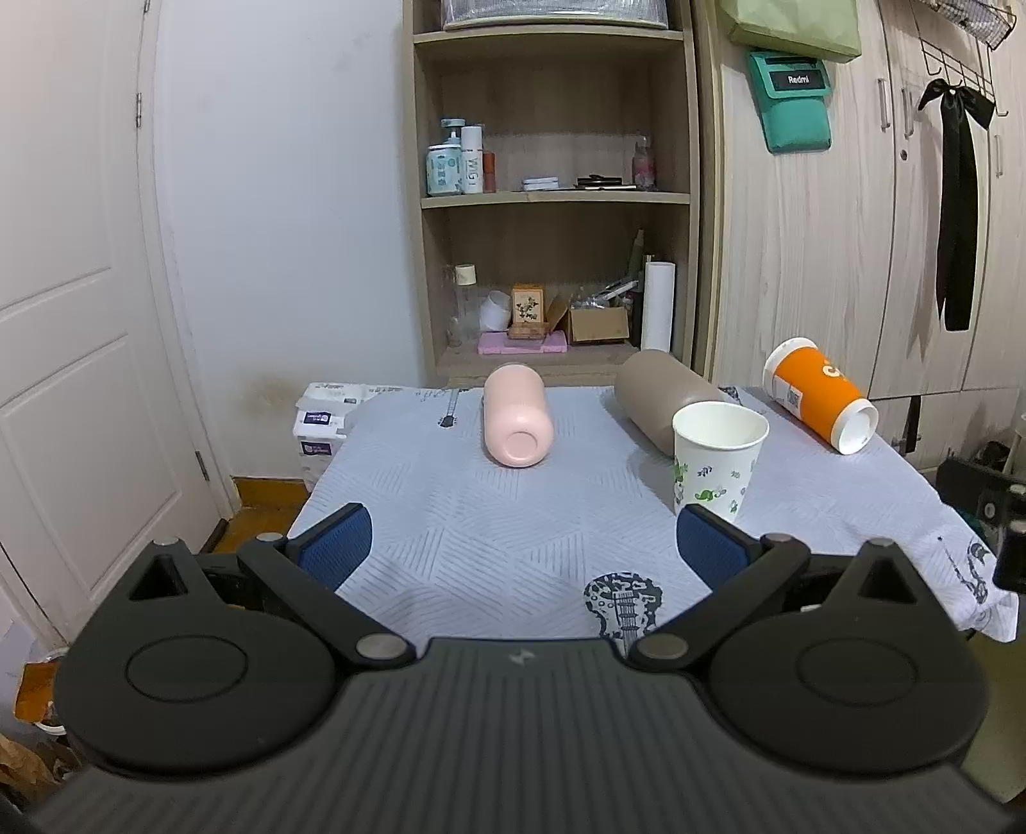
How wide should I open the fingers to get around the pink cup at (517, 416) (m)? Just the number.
0.058
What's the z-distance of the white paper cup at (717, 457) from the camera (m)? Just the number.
0.298
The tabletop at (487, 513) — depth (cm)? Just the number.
36.3
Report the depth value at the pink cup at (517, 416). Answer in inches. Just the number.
15.8
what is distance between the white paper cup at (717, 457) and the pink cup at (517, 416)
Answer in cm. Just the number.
17.0
